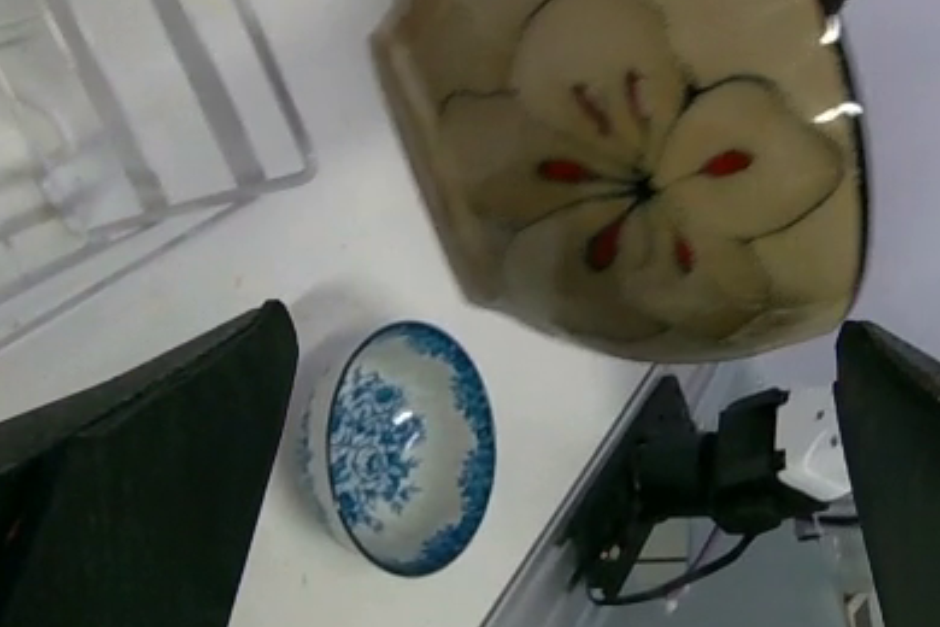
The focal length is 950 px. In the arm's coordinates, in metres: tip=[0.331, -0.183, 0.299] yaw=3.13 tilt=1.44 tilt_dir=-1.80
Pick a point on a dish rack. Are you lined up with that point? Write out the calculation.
Dish rack: at (59, 90)
Where the gripper would land if lowered vertically: left of the picture
Offset right in the picture ≈ 0.038 m
Offset up in the picture ≈ 0.163 m
Picture right, in the arm's axes = (cos(yaw), sin(yaw)) = (cos(3.13), sin(3.13)) = (-1.000, 0.012)
Picture up, in the arm's axes = (-sin(yaw), cos(yaw)) = (-0.012, -1.000)
Move = offset right × picture right + offset up × picture up = 0.038 × (-1.000, 0.012) + 0.163 × (-0.012, -1.000) = (-0.040, -0.163) m
New position = tip + move = (0.331, -0.183) + (-0.040, -0.163) = (0.291, -0.346) m
Length of the move = √((-0.040)² + (-0.163)²) = 0.168 m
Lined up (within 0.02 m)? 0.168 ≥ 0.02, so no
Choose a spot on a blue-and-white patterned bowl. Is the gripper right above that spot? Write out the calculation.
Blue-and-white patterned bowl: at (401, 428)
Where the gripper would land if lowered vertically: left of the picture
Offset right in the picture ≈ 0.248 m
Offset up in the picture ≈ 0.067 m
Picture right, in the arm's axes = (cos(yaw), sin(yaw)) = (cos(3.13), sin(3.13)) = (-1.000, 0.012)
Picture up, in the arm's axes = (-sin(yaw), cos(yaw)) = (-0.012, -1.000)
Move = offset right × picture right + offset up × picture up = 0.248 × (-1.000, 0.012) + 0.067 × (-0.012, -1.000) = (-0.249, -0.064) m
New position = tip + move = (0.331, -0.183) + (-0.249, -0.064) = (0.082, -0.247) m
Length of the move = √((-0.249)² + (-0.064)²) = 0.257 m
Lined up (within 0.02 m)? 0.257 ≥ 0.02, so no
